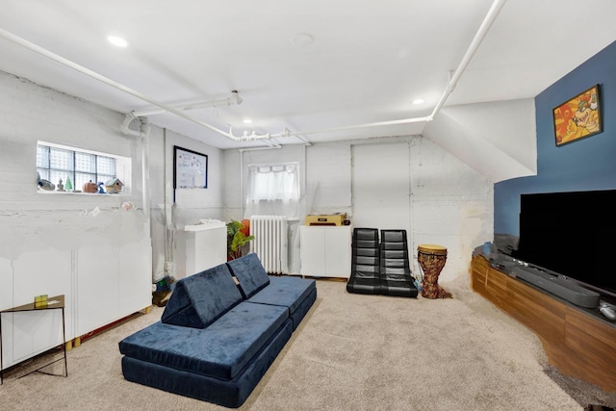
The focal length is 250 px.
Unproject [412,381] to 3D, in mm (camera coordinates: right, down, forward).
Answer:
(804, 1356, 1956)

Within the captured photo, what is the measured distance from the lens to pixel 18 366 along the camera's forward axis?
222 centimetres

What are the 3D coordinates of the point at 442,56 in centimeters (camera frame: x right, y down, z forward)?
(110, -122, 208)

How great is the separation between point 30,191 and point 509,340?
4797 mm

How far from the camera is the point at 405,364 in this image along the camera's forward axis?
2164 mm

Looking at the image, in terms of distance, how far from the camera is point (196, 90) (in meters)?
2.66

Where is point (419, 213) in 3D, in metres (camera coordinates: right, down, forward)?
(1.97, 0.14, 4.50)

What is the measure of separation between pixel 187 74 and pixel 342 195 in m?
3.26

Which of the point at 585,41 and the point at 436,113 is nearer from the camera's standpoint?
the point at 585,41

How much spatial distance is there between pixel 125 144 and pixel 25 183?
1.12 m

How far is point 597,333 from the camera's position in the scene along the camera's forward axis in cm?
178

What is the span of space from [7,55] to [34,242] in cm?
154

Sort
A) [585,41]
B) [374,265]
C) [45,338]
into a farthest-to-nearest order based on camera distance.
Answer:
1. [374,265]
2. [45,338]
3. [585,41]

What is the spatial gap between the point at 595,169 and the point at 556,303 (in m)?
1.19

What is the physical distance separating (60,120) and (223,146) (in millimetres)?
2757

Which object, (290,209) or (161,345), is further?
(290,209)

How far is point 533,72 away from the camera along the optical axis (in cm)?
235

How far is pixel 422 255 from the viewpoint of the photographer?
384cm

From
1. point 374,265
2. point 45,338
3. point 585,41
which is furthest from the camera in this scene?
point 374,265

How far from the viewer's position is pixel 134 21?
1.64 metres

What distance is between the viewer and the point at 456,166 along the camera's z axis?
4309 millimetres

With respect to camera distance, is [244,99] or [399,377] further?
[244,99]

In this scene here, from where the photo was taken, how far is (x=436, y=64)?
86.3 inches
